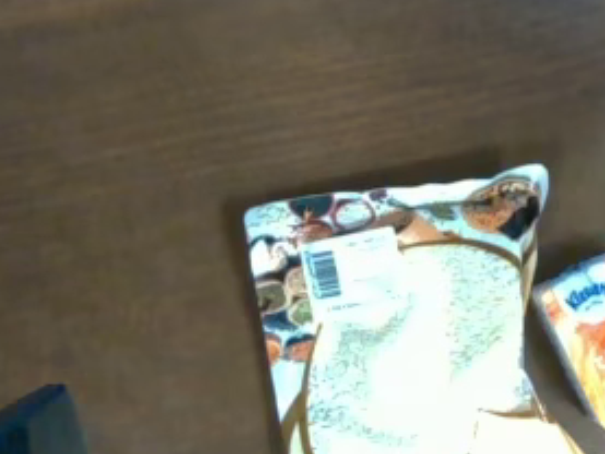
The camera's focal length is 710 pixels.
The tabletop at (68,38) appears at a camera distance of 39.8 cm.
The camera's distance to the snack bag at (396,387) comes out to 35.2 cm.
The spot at pixel (60,101) is at a depth of 39.5 cm.
As the crow flies, the tabletop at (68,38) to the snack bag at (396,387) is 25.0 cm.
In this image, the depth of the spot at pixel (365,151) is roughly 37.9 cm.
The distance of the spot at pixel (315,162) from the spot at pixel (365,151) is about 2.7 cm.
The camera's distance to the spot at pixel (317,193) comes out to 38.0 cm.
